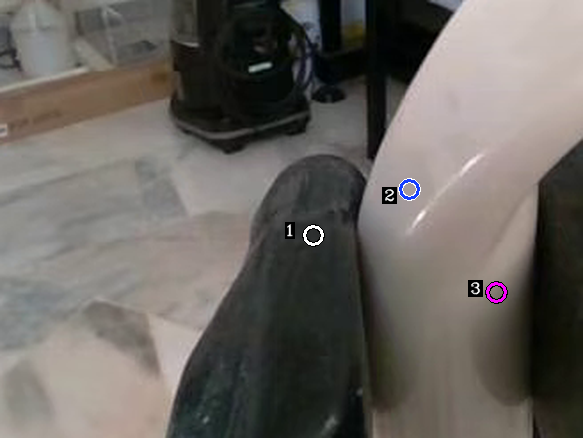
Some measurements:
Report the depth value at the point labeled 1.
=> 72 mm.
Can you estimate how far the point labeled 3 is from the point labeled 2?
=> 14 mm.
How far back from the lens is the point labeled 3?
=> 69 mm.
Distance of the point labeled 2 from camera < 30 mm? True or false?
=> False.
